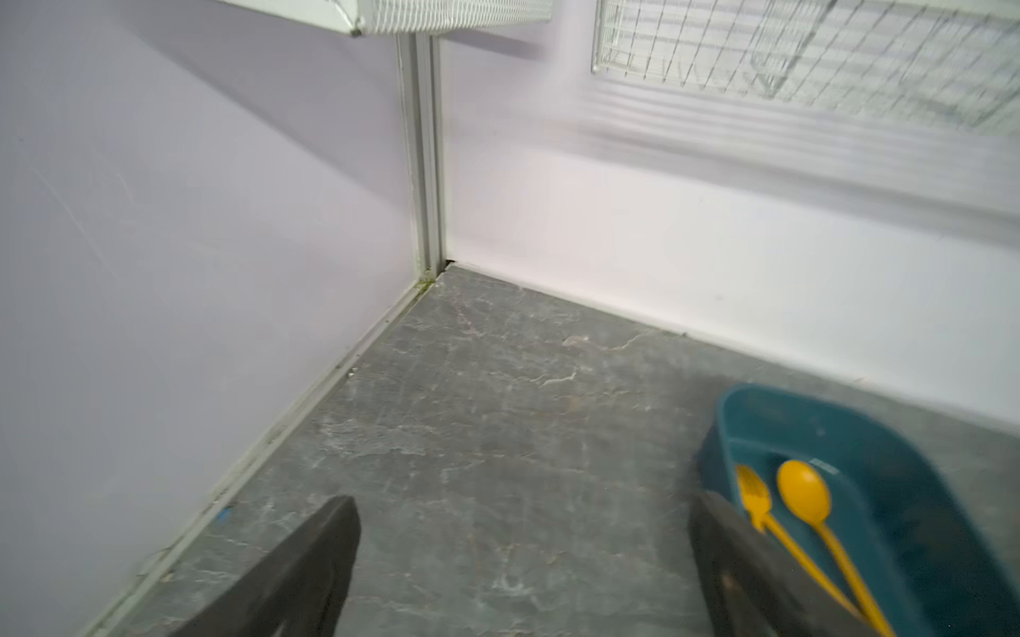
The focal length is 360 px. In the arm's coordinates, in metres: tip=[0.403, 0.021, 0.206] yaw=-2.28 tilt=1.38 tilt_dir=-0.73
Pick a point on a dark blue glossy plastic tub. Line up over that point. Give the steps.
Dark blue glossy plastic tub: at (943, 591)
Going straight down, the gripper lands: below the image
Error right in the image: about 0.314 m
Error up in the image: about 0.039 m
Image right, in the arm's axes = (cos(yaw), sin(yaw)) = (cos(-2.28), sin(-2.28)) = (-0.651, -0.759)
Image up, in the arm's axes = (-sin(yaw), cos(yaw)) = (0.759, -0.651)
Move = error right * image right + error up * image up = 0.314 * (-0.651, -0.759) + 0.039 * (0.759, -0.651) = (-0.175, -0.264) m
Goal = tip + move = (0.403, 0.021) + (-0.175, -0.264) = (0.228, -0.243) m
Distance to move = sqrt((-0.175)^2 + (-0.264)^2) = 0.317 m
Lined up already (within 0.02 m)? 0.317 >= 0.02, so no
